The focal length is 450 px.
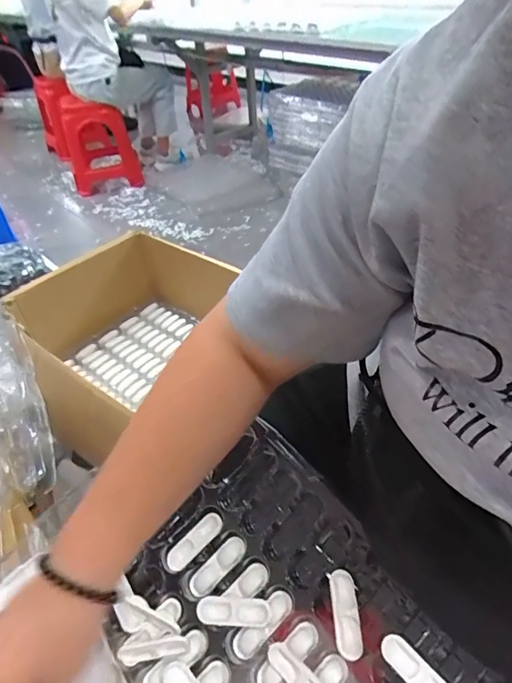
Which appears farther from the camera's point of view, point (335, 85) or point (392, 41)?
point (335, 85)

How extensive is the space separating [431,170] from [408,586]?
287 mm

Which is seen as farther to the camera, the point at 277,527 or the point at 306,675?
the point at 277,527

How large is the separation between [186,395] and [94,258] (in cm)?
93.4

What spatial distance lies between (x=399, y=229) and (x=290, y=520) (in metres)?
0.30

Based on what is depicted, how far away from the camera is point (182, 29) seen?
2.23 metres

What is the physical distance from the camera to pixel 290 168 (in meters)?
2.12

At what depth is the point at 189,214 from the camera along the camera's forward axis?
2.22 metres

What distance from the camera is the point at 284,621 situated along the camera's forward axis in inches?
15.17

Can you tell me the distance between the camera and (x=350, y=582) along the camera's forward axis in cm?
37.8

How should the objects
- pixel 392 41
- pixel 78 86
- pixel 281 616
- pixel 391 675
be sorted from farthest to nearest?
pixel 78 86
pixel 392 41
pixel 281 616
pixel 391 675

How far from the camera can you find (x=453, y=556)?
1.030ft

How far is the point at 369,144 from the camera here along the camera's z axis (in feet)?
0.79

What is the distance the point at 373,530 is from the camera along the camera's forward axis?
34.9cm

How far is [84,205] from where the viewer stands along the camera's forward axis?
2.46 metres

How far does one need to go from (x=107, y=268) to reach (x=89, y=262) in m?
0.08

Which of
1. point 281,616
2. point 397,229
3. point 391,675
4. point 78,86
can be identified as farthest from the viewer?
point 78,86

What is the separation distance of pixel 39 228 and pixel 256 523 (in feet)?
7.16

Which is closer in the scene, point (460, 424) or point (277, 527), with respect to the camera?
point (460, 424)

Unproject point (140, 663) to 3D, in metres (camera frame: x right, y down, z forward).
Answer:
(-0.099, 0.277, 0.383)

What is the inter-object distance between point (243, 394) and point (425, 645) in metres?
0.24

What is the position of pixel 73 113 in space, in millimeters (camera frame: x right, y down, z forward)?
(-893, -1111, 2176)

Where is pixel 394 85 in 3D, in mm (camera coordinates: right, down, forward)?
(72, -134, 233)
